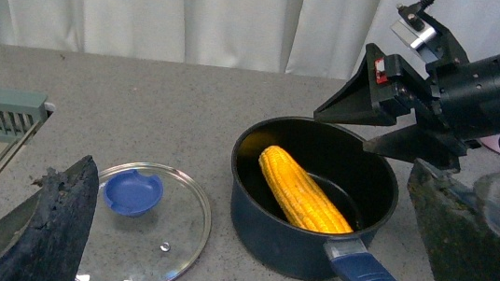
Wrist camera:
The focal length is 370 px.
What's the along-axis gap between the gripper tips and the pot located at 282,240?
15.1 cm
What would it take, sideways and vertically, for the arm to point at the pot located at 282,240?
Right by 5.0 cm / down by 21.1 cm
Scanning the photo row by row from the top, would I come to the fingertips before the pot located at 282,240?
Yes
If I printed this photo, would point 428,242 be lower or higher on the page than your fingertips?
Lower
